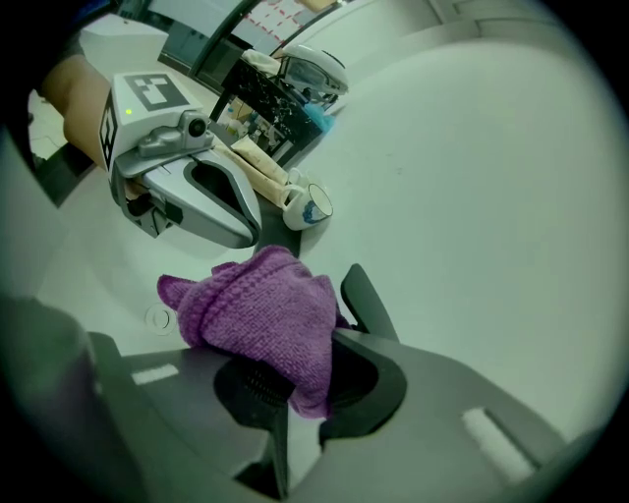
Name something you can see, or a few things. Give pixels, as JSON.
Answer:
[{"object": "purple cloth", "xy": [261, 324]}]

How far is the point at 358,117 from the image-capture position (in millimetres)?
487

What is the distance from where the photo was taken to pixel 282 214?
33.7 centimetres

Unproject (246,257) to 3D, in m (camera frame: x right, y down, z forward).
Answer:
(-0.130, 0.016, 0.266)

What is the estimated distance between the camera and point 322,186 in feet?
1.261

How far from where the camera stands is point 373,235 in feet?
0.740

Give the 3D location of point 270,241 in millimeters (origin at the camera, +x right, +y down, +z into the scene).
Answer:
(-86, -16, 283)

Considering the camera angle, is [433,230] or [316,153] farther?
[316,153]

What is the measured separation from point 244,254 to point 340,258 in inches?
7.18

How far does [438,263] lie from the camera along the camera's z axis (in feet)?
0.475

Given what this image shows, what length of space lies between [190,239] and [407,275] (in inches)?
16.40

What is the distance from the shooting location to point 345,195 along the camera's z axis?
1.036 ft

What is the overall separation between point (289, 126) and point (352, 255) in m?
0.721

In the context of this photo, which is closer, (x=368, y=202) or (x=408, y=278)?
(x=408, y=278)

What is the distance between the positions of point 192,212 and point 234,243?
40 millimetres

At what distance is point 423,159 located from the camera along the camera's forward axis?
0.687ft

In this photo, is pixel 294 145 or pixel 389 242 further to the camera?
pixel 294 145

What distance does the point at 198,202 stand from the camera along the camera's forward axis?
0.304ft
